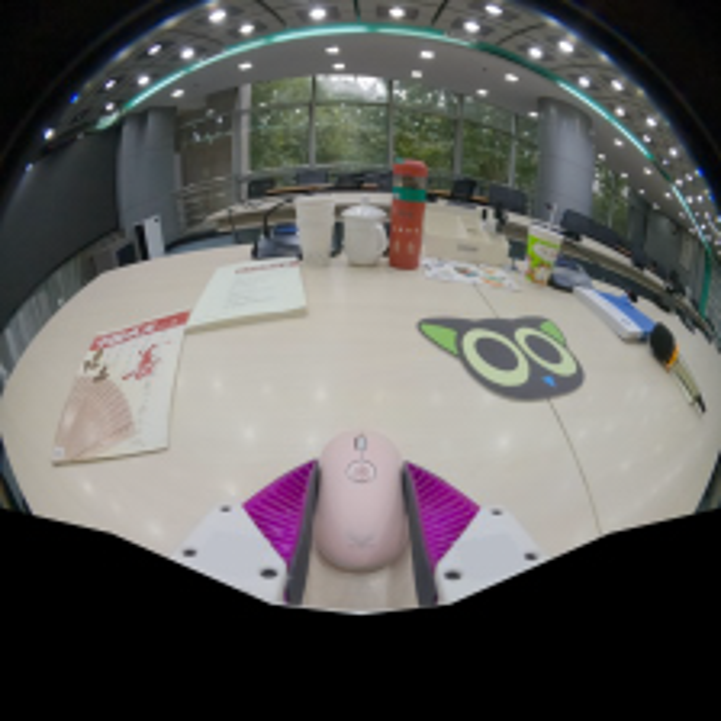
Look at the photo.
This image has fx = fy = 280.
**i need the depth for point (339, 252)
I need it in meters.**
roughly 0.600 meters

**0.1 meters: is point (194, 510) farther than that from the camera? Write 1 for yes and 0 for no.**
1

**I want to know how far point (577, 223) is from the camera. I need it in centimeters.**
roughly 245.3 centimeters

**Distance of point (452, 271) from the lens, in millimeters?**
roughly 546 millimeters

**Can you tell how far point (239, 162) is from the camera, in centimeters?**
roughly 368.5 centimeters

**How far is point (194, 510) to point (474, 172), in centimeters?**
roughly 593.5 centimeters

